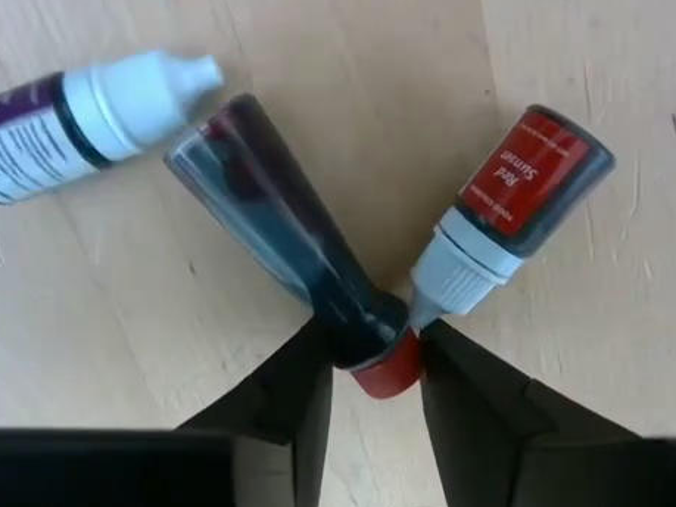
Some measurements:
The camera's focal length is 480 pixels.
Operator: State the gripper-frame displacement from the fingertips to the dark bottle @ x=280, y=226. Answer in cm.
Robot: Left by 1.9 cm, up by 3.0 cm and back by 1.3 cm.
Operator: so is the purple-label bottle @ x=67, y=124 left of the tool tip or what
(Y/N)
Robot: Y.
Operator: Say whether the arm needs to shift left or right to align with the red-label bottle @ x=517, y=198.
Robot: Right.
Operator: What vertical correction in the tool frame aligns the tool tip with the purple-label bottle @ x=67, y=124? Answer in cm.
Robot: Up by 4.8 cm.
